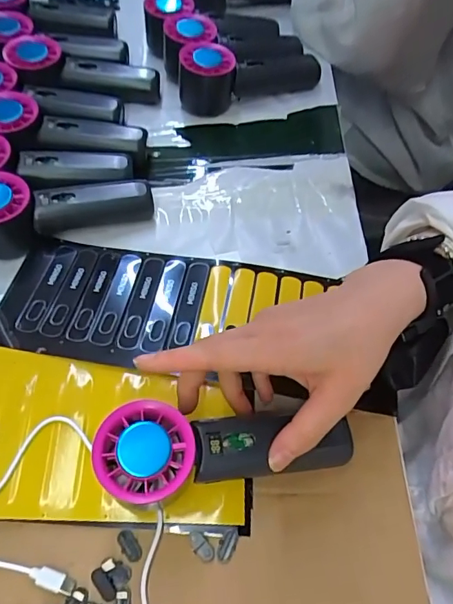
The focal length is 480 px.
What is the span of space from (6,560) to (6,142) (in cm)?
33.4

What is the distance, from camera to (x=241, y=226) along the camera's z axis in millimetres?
432

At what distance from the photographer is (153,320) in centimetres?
37.3

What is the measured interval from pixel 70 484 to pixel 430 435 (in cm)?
25.4

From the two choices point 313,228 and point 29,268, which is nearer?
point 29,268

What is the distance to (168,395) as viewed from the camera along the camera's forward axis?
302 millimetres

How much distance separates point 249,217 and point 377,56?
272 mm

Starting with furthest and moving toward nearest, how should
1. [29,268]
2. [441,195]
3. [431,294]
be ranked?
[29,268], [441,195], [431,294]

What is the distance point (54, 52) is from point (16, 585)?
1.565ft

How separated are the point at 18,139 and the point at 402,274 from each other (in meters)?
0.354

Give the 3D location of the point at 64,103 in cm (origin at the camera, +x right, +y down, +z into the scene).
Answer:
(-16.0, -19.7, 47.1)

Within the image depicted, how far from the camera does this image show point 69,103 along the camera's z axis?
0.471 metres

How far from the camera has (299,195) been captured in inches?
17.97

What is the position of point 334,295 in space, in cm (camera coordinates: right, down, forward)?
(6.8, -0.4, 30.1)

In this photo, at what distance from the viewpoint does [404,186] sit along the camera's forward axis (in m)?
0.710

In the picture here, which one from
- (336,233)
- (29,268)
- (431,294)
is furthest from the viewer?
(336,233)

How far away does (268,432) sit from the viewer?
29.2 cm

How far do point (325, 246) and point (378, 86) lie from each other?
0.303 m

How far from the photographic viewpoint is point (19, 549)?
29.2 centimetres

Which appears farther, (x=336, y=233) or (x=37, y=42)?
(x=37, y=42)

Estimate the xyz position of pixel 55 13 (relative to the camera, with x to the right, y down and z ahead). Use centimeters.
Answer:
(-20.4, -34.2, 56.5)

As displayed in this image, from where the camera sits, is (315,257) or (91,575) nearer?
(91,575)

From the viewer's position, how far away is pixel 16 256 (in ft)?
1.291
